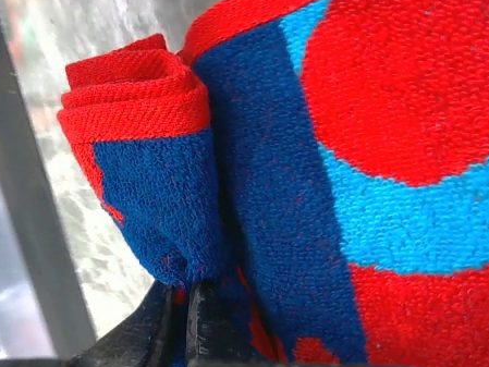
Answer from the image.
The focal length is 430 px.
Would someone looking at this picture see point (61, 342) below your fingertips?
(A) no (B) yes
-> B
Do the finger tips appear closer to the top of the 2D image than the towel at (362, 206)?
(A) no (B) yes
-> A
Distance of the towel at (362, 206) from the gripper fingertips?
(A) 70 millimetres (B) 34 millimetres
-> A
